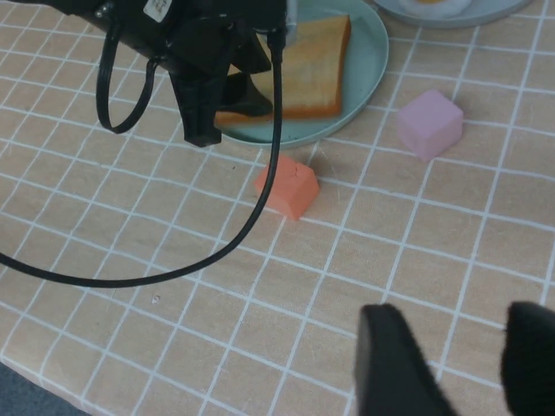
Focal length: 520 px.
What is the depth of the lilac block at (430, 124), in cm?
40.5
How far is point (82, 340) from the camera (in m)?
0.444
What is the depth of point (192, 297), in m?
0.430
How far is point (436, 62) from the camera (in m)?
0.464
